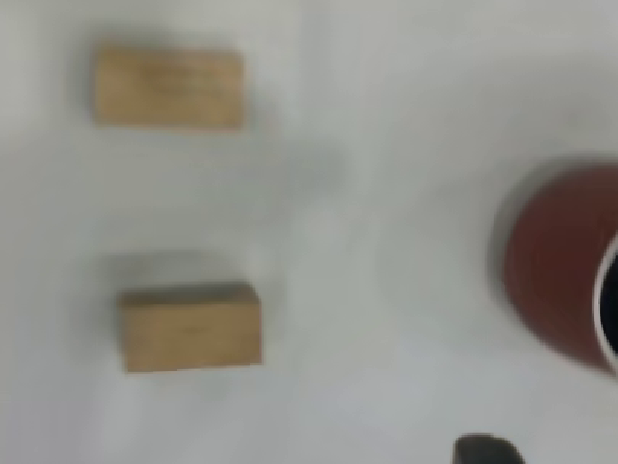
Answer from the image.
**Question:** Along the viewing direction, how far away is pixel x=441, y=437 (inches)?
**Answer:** around 18.5 in

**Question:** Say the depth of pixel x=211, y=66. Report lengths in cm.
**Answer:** around 40.5 cm

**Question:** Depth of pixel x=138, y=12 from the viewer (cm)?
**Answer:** around 40.9 cm

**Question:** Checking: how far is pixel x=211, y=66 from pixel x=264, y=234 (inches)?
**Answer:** around 3.2 in

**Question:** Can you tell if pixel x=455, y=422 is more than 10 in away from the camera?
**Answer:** yep

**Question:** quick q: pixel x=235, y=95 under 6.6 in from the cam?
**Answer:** nope

